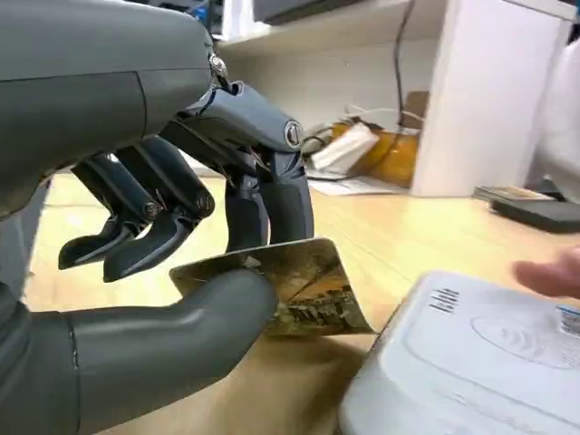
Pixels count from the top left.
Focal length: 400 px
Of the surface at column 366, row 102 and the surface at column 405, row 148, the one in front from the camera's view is the surface at column 405, row 148.
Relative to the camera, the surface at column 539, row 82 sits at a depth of 0.53 m.
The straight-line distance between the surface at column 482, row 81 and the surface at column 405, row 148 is 0.12 m.
